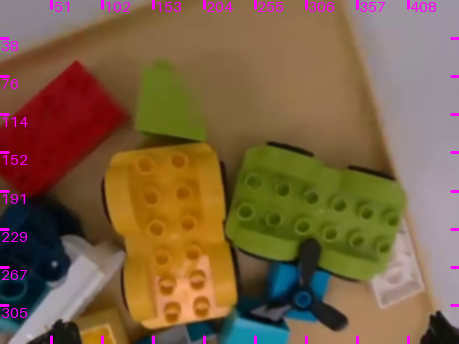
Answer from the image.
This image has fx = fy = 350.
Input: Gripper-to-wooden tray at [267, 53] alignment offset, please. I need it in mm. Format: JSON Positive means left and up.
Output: {"left_mm": -10, "up_mm": 69}
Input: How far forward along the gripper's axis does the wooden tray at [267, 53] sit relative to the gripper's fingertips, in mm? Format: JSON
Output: {"value_mm": 141}
